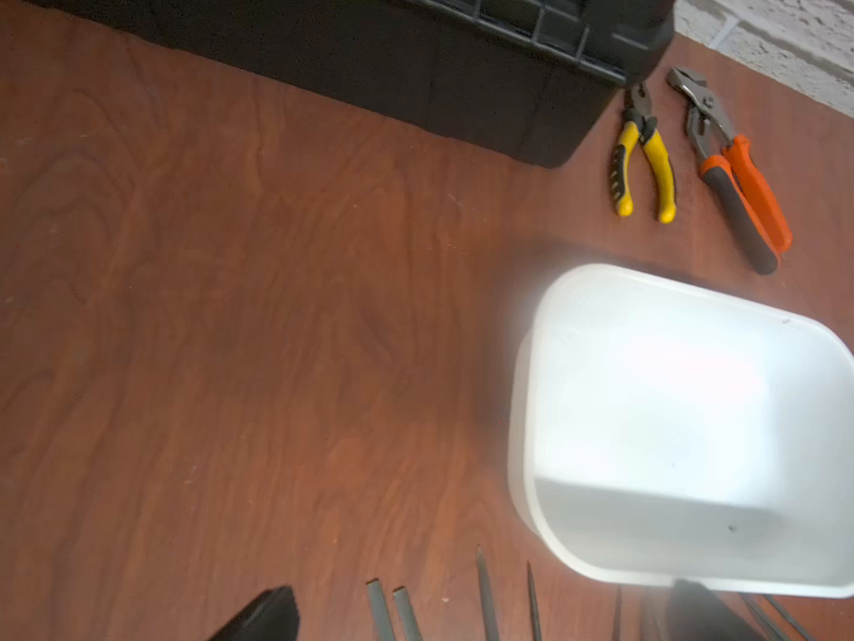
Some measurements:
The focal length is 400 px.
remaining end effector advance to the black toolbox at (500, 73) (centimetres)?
23.0 centimetres
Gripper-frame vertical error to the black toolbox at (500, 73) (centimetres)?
up: 12.8 centimetres
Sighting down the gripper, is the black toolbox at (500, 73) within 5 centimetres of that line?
no
